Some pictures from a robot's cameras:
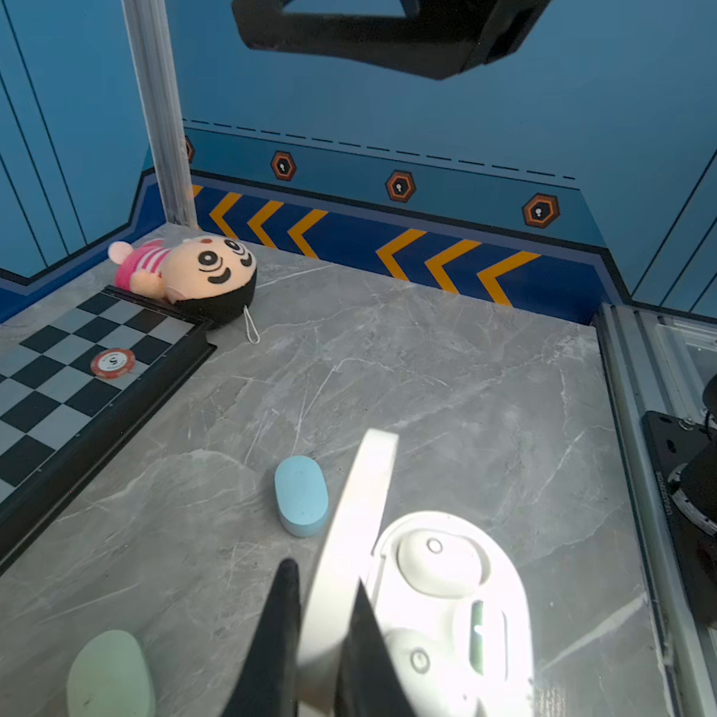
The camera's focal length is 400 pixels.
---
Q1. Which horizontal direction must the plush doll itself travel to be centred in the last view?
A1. right

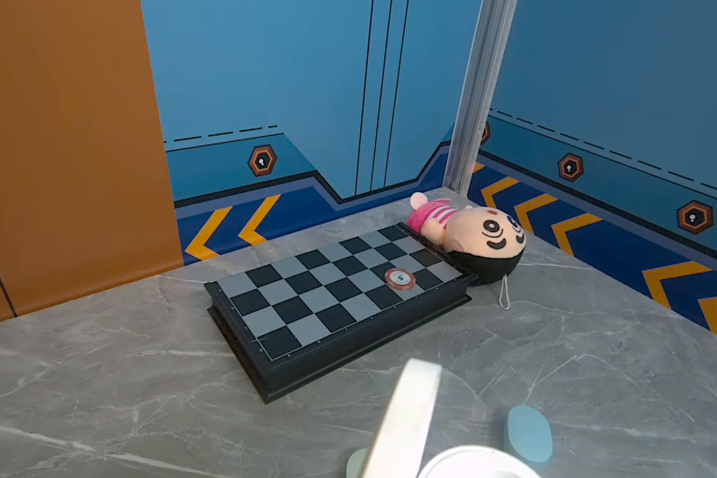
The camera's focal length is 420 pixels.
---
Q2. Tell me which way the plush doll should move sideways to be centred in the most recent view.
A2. left

